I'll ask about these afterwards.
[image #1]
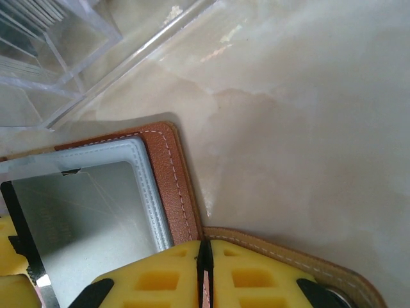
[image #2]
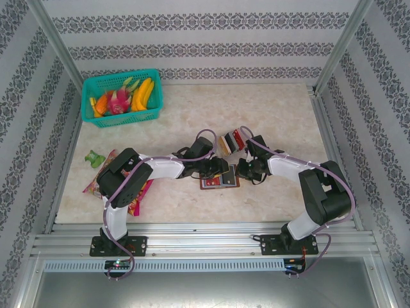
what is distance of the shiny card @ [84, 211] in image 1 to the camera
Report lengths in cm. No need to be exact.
Close to 11 cm.
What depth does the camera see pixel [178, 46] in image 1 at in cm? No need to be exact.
Roughly 8 cm from the viewpoint.
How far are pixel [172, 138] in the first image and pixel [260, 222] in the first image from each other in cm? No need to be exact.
Approximately 4 cm.
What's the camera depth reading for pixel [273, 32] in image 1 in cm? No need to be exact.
Roughly 7 cm.
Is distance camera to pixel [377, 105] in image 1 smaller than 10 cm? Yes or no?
yes
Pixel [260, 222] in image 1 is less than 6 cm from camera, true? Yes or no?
no
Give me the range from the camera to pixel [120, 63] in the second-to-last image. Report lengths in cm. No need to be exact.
9 cm.
